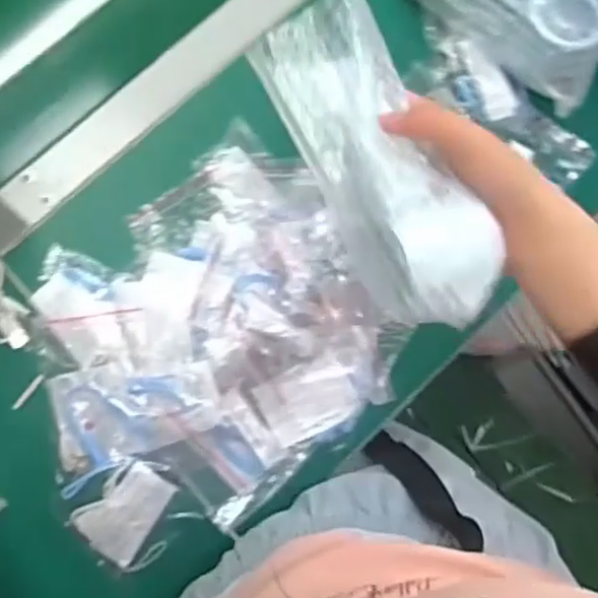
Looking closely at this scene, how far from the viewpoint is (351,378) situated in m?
0.541

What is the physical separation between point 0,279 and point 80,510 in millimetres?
183

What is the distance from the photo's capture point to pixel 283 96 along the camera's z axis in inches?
15.42

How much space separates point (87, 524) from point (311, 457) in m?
0.175

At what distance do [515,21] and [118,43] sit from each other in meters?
0.648

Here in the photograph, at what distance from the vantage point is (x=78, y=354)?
1.681 ft

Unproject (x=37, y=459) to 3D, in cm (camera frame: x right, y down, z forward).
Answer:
(-20.0, 12.3, 51.0)

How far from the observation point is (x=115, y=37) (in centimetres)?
98.8

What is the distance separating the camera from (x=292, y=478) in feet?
1.788

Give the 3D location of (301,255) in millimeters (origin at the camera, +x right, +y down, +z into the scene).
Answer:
(-1, -34, 526)

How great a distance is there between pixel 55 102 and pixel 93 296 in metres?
0.604

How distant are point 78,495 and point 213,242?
21.6 cm

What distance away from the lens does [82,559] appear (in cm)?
52.2

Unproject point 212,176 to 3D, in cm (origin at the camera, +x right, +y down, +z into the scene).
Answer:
(-6.9, -9.7, 53.2)

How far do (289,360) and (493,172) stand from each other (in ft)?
0.667

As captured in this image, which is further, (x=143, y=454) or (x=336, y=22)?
(x=143, y=454)

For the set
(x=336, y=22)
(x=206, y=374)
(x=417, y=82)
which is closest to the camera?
(x=336, y=22)

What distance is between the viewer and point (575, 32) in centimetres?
54.2

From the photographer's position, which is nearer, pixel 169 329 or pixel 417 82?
pixel 169 329

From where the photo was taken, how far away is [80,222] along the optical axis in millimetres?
523

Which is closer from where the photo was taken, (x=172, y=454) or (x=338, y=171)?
(x=338, y=171)

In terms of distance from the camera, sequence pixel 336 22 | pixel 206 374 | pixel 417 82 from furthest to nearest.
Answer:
pixel 417 82 → pixel 206 374 → pixel 336 22

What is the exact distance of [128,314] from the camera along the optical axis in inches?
20.04
